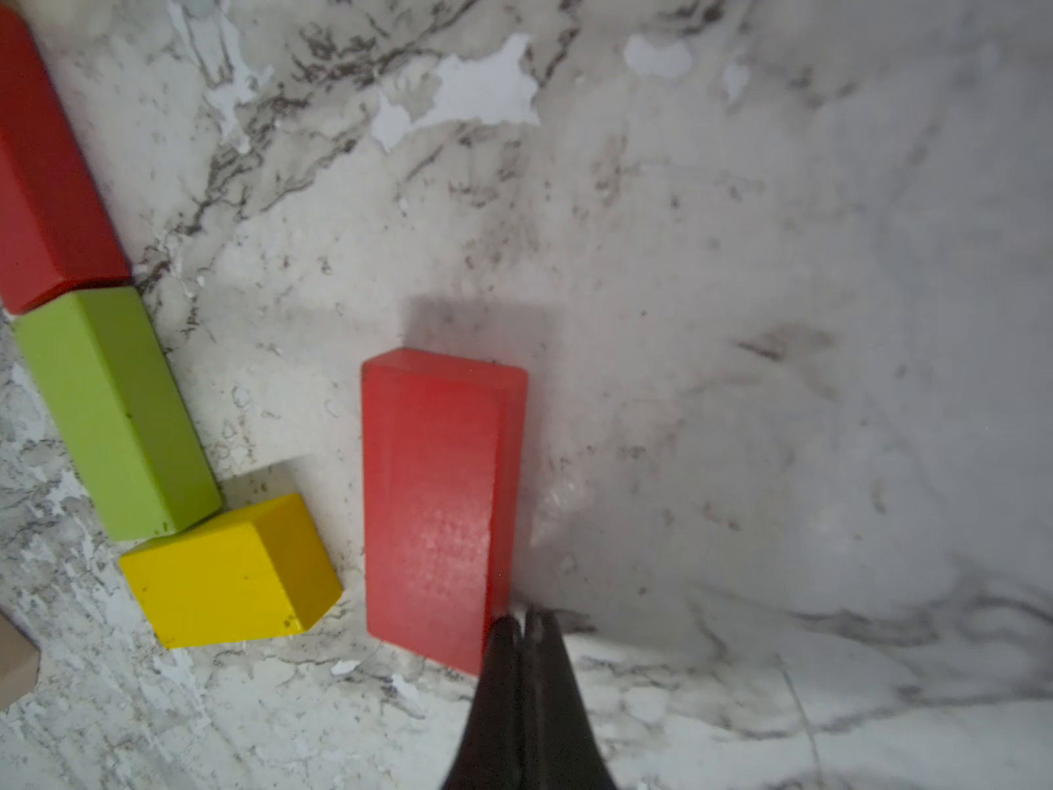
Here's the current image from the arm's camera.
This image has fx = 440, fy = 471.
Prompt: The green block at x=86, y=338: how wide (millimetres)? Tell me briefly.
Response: Approximately 33 millimeters.

